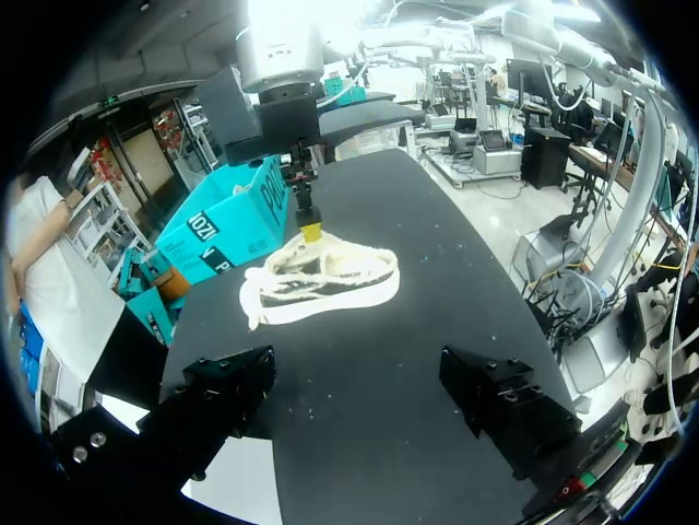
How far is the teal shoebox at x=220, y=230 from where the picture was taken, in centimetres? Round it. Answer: 40 centimetres.
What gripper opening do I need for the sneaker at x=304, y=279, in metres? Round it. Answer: 0.10 metres.
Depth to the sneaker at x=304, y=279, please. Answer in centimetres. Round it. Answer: 29 centimetres.
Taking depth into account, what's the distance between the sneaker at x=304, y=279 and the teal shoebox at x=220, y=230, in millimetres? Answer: 263 millimetres.
